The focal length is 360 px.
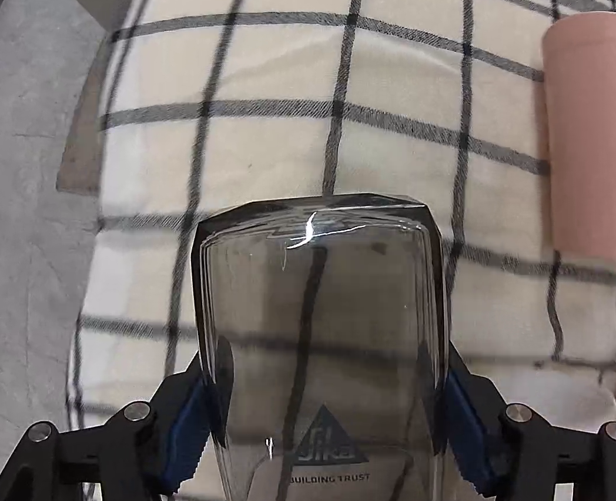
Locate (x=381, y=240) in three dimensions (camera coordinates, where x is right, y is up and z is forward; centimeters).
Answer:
(1.7, 0.2, 8.4)

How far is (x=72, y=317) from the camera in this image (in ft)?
2.208

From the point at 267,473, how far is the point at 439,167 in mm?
139

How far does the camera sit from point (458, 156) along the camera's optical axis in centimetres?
15.3

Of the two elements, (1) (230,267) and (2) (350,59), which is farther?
(2) (350,59)

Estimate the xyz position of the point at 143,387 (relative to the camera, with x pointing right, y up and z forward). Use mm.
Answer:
(-83, -68, 158)

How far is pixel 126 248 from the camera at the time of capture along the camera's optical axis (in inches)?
6.24

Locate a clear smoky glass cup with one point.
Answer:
[320, 357]

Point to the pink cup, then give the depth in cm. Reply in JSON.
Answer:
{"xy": [608, 133], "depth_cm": 10.0}

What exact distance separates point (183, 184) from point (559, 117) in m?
0.172

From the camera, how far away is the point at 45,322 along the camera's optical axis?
0.678m

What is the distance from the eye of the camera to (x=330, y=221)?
8.4 cm

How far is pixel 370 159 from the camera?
15.4cm

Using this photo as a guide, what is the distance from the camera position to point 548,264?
15.2cm

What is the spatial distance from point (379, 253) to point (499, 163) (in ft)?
0.357

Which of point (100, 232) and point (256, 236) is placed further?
point (100, 232)

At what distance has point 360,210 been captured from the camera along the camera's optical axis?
8.3cm

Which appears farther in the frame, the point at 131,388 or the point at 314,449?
the point at 131,388

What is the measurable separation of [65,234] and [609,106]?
0.879 m

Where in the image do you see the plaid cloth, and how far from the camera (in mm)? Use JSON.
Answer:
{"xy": [273, 86], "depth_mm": 155}
